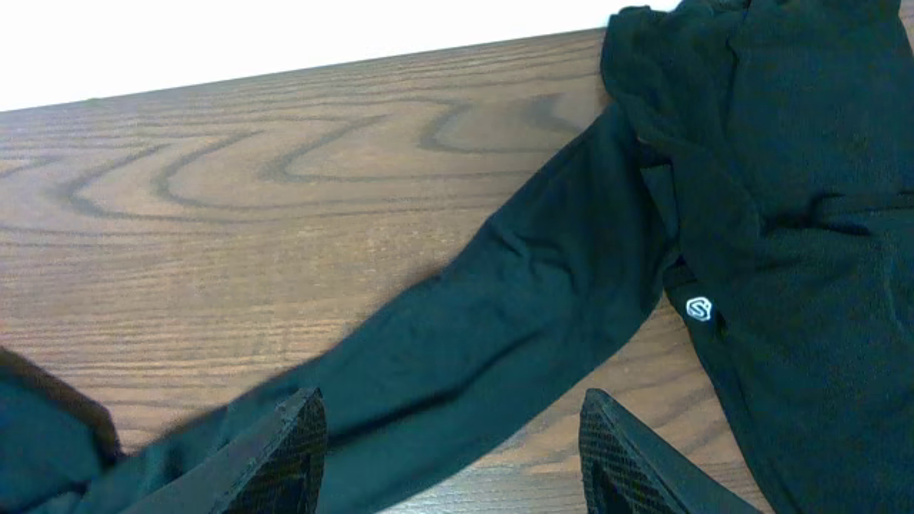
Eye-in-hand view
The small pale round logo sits 26.5cm from the gripper's fingertips.
